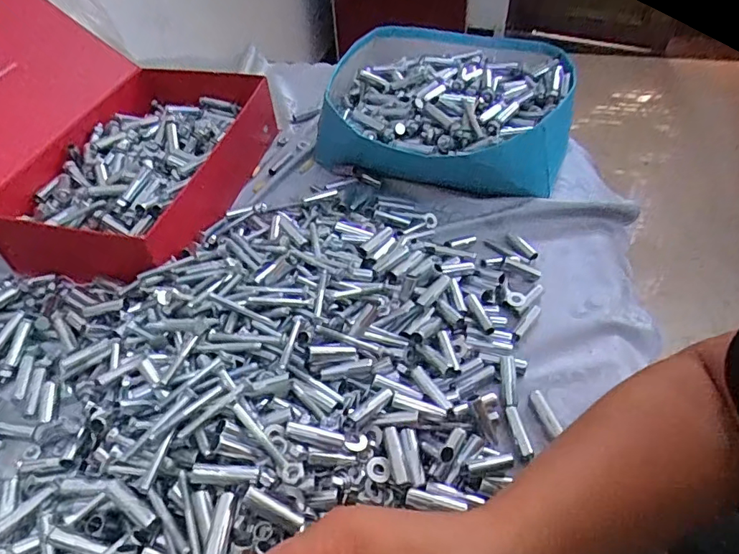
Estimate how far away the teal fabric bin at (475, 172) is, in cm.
61.9
